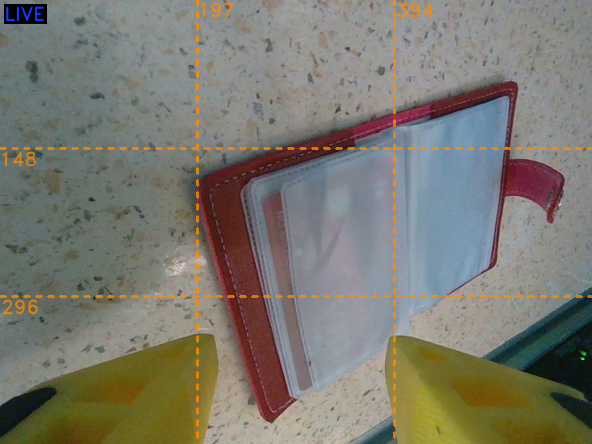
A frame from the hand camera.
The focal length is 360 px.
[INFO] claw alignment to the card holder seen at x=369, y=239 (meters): right by 0.026 and up by 0.004
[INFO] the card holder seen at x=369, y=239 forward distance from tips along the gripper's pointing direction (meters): 0.052
